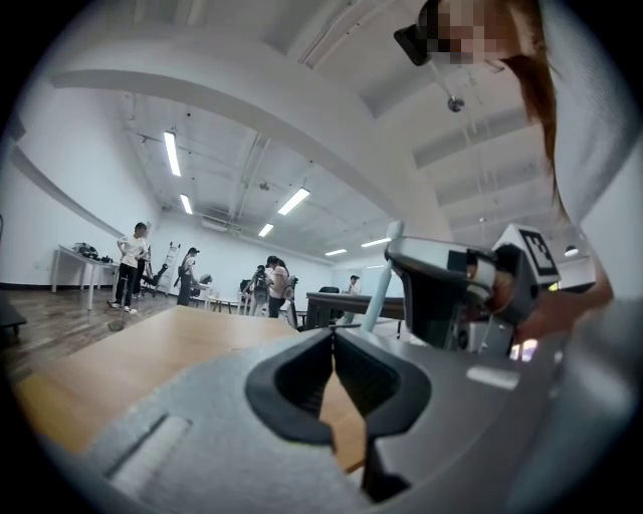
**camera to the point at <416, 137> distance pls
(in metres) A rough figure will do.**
1.82 metres

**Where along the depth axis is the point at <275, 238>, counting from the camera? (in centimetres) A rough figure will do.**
519 centimetres

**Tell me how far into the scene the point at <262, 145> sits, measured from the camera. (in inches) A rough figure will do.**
84 inches

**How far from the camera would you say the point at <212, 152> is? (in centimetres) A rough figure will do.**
213 centimetres

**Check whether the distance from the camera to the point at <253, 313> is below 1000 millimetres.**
no

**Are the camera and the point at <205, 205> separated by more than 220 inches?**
no

